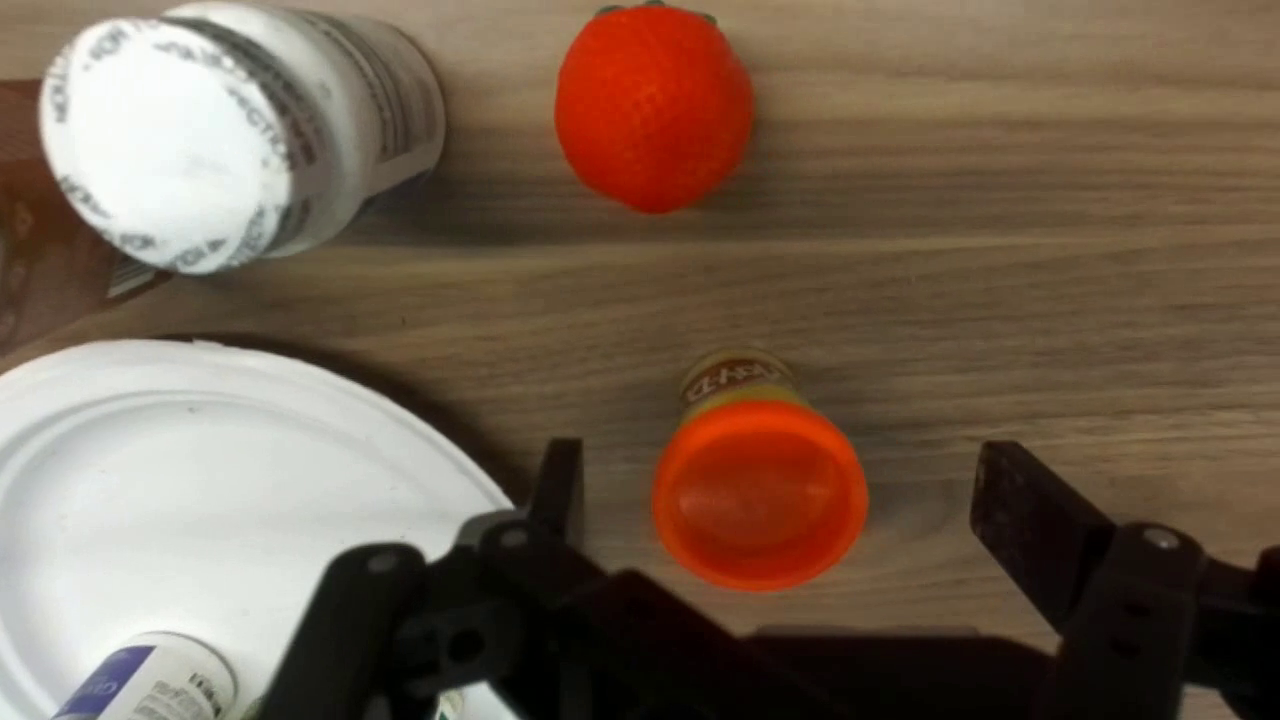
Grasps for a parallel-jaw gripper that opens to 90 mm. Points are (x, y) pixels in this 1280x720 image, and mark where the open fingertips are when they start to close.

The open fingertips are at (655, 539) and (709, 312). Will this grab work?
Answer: Yes

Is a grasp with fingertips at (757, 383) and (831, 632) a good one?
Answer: No

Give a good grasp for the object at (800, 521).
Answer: [[616, 469], [881, 418]]

